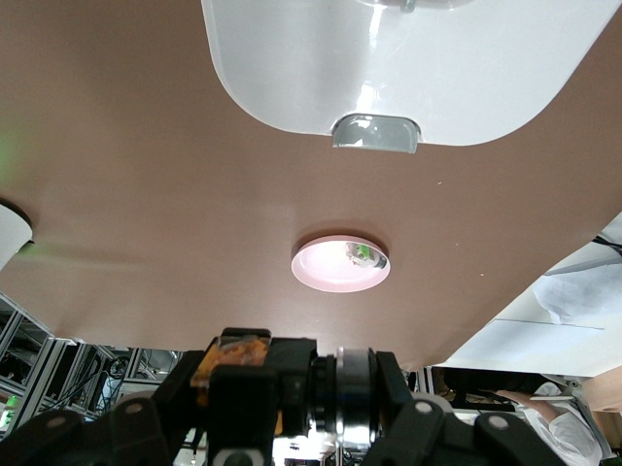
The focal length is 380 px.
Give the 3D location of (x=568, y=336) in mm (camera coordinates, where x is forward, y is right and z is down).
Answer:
(994, 676, 265)

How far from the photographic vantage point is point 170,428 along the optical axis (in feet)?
0.306

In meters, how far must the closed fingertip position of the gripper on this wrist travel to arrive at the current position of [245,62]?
0.190

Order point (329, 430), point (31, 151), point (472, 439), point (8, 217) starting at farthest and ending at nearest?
point (8, 217) → point (31, 151) → point (329, 430) → point (472, 439)

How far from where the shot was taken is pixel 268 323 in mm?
986

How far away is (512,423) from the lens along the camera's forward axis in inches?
4.04

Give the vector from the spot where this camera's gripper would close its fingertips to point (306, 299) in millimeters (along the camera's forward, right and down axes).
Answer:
(697, -7, 80)

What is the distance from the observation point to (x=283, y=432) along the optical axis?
0.128 metres

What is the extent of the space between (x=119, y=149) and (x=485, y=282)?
0.697 m

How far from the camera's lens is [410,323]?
94.6 centimetres

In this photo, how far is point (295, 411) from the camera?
12.5 centimetres

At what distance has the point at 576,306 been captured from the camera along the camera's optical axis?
81.5 centimetres

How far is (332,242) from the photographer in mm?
642

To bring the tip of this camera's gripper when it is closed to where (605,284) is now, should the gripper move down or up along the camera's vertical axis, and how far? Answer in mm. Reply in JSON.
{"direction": "down", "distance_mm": 33}

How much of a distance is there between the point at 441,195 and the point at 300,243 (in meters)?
0.253

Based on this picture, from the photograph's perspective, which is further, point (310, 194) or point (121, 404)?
point (310, 194)

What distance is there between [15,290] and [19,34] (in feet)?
2.408

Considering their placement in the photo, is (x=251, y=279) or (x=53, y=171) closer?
(x=53, y=171)

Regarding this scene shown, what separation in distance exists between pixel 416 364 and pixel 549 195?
0.822 m

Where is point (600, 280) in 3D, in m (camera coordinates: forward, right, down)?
(0.732, 0.561, 0.084)

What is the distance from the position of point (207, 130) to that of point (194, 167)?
74 mm

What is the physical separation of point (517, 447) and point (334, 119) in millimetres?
227

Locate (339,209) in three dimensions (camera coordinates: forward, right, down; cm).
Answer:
(59.2, 4.0, -4.4)

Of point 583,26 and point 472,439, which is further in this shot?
point 583,26

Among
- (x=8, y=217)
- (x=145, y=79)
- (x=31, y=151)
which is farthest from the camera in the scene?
(x=8, y=217)

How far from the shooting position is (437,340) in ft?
3.385

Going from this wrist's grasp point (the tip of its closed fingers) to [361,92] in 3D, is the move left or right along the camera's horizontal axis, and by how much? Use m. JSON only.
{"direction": "right", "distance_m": 0.042}
